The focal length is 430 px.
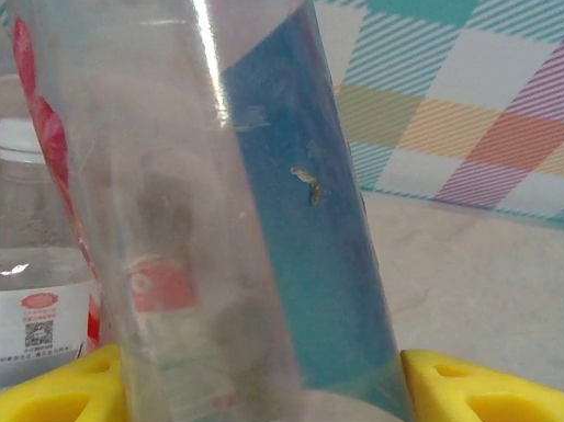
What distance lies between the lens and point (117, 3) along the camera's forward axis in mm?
73

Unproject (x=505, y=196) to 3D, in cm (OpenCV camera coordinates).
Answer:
(30.4, -2.0, 59.0)

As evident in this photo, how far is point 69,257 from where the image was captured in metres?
0.200

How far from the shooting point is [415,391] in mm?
85

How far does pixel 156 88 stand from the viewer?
0.072 meters

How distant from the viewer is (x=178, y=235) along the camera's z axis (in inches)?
2.82

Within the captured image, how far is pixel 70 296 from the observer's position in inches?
7.81

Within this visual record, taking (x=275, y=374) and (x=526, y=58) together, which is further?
(x=526, y=58)

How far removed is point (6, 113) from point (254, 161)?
0.827ft

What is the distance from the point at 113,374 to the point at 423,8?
0.384 metres

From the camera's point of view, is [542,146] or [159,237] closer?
[159,237]

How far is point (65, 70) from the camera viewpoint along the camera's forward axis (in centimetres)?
7.6

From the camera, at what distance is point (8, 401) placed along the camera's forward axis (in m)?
0.068

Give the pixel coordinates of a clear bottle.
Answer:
(203, 166)

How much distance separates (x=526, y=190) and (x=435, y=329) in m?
0.229

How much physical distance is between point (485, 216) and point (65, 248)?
55.6 cm

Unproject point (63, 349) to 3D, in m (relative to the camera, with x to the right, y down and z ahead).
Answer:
(-0.101, 0.064, 0.195)

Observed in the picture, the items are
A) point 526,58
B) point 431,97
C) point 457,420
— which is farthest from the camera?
point 431,97
